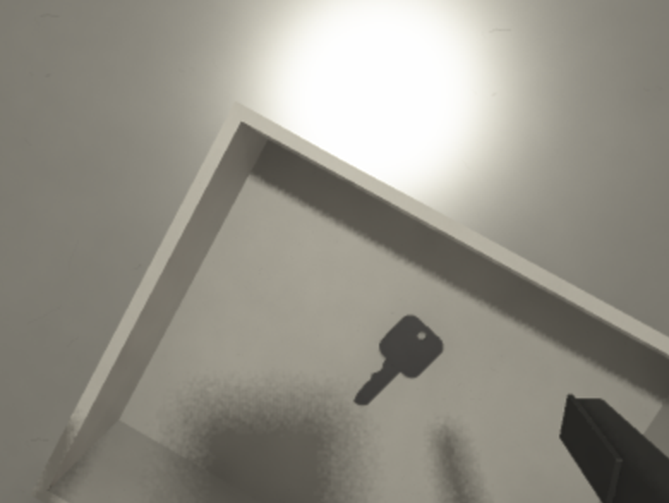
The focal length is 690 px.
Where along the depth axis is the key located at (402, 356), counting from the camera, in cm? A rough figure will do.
Somewhere near 32 centimeters.
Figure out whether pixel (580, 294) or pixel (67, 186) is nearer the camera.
Going with pixel (580, 294).
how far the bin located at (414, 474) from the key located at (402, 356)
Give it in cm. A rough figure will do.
roughly 6 centimeters
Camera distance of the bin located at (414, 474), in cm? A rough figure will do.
32 centimeters or so.
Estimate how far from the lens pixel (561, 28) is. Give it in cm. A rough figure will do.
Roughly 31 centimeters from the viewpoint.
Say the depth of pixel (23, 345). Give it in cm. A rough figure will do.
I'd estimate 33 centimeters.
